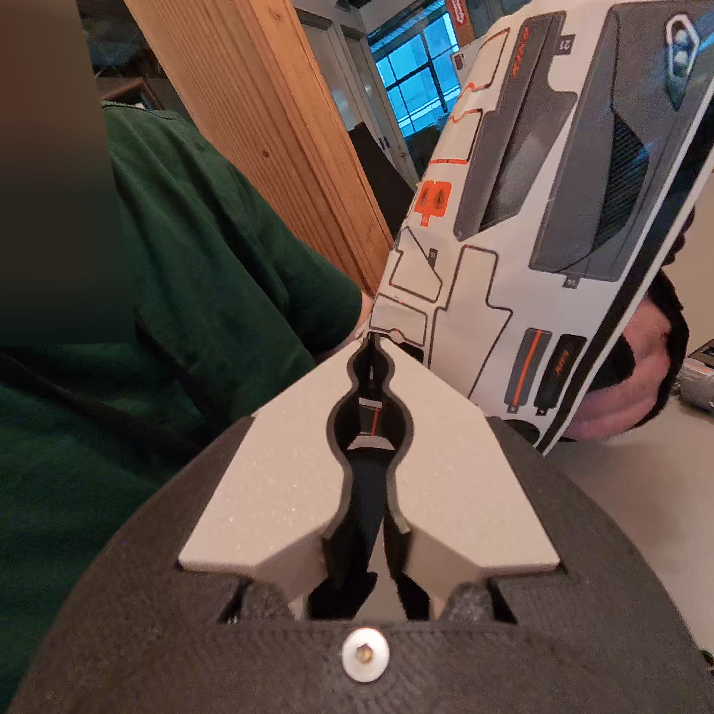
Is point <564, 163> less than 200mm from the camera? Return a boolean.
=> True
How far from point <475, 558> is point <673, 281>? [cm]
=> 45.4cm.
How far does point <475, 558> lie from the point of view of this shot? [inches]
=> 2.4in.
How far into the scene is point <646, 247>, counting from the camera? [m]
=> 0.100m.
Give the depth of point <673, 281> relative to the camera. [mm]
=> 391mm.
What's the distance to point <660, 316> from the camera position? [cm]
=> 18.3cm.
